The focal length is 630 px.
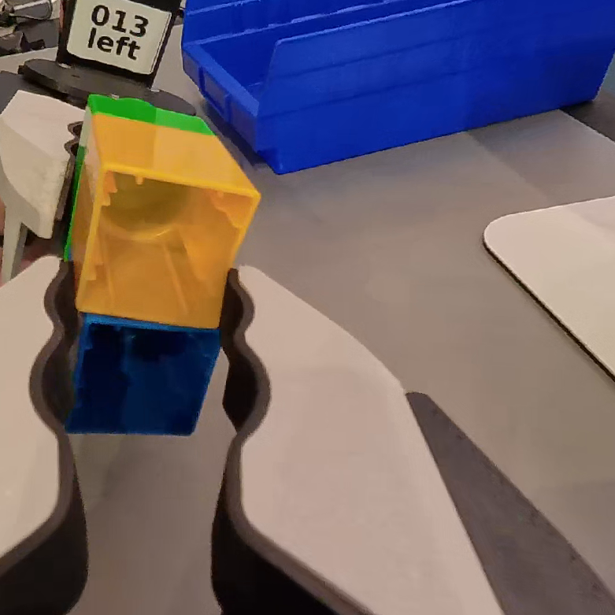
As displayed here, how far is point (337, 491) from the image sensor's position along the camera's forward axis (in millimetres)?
81

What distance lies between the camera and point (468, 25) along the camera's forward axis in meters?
0.47

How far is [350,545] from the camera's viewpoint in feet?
0.24

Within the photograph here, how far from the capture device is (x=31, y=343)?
0.09 m

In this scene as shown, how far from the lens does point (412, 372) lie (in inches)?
12.95

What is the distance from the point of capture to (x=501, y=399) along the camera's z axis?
1.041 feet

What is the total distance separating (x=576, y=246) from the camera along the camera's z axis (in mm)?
406

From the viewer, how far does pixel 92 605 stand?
0.22 meters
